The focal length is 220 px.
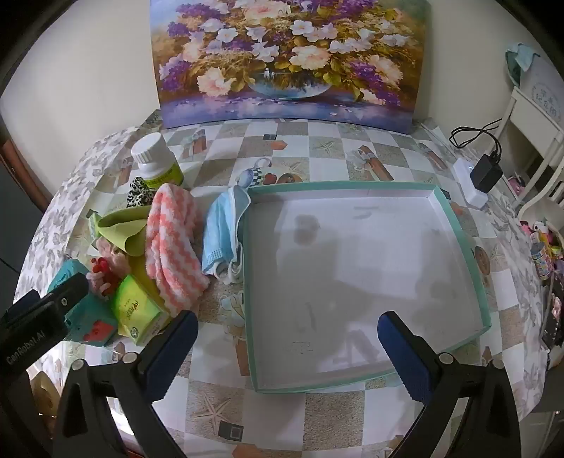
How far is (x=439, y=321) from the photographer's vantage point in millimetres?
203

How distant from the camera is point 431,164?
338 millimetres

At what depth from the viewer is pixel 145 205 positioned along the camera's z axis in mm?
257

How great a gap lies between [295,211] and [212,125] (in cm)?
31.6

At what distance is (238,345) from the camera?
0.671ft

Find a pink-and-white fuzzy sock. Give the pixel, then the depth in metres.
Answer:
(175, 243), 0.215 metres

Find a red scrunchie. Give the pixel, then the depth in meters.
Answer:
(106,273), 0.169 meters

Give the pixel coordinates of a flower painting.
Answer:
[288, 59]

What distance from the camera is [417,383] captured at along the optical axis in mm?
61

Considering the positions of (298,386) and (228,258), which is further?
(228,258)

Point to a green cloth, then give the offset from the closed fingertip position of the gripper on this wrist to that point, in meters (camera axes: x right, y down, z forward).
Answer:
(122, 228), offset (-0.196, -0.061, 0.076)

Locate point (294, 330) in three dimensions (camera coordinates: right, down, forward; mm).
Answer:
(9, 84, 208)

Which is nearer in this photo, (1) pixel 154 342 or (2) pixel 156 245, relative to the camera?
(1) pixel 154 342

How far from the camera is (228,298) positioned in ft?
0.753

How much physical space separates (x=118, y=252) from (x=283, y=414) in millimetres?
241

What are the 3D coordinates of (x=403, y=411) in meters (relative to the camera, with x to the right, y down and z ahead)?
(0.126, 0.176, 0.157)

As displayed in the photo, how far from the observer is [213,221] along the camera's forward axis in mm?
244

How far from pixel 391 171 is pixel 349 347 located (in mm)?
288

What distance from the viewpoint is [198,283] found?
0.225 meters

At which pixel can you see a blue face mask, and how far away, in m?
(223, 229), 0.235 m

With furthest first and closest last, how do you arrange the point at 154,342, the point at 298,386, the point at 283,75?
the point at 283,75, the point at 298,386, the point at 154,342

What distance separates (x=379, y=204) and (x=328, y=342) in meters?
0.199

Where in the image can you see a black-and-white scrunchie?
(141, 191)
